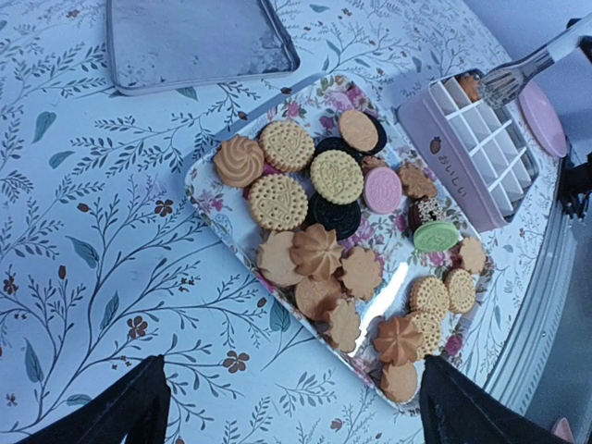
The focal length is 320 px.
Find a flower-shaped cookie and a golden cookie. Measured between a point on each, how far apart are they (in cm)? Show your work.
Flower-shaped cookie: at (315, 253), depth: about 22.8 cm
Golden cookie: at (336, 173), depth: about 25.7 cm
Gap in the image plane: about 6.6 cm
Depth gap = 25.7 - 22.8 = 2.9 cm
Total distance = sqrt(gap in the image plane^2 + depth gap^2) = sqrt(6.6^2 + 2.9^2) = 7.2 cm
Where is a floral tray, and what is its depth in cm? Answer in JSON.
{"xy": [220, 203], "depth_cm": 23.7}
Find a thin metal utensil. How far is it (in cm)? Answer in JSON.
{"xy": [504, 82], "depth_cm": 30.1}
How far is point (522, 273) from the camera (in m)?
0.369
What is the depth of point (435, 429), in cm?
7.7
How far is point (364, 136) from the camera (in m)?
0.281
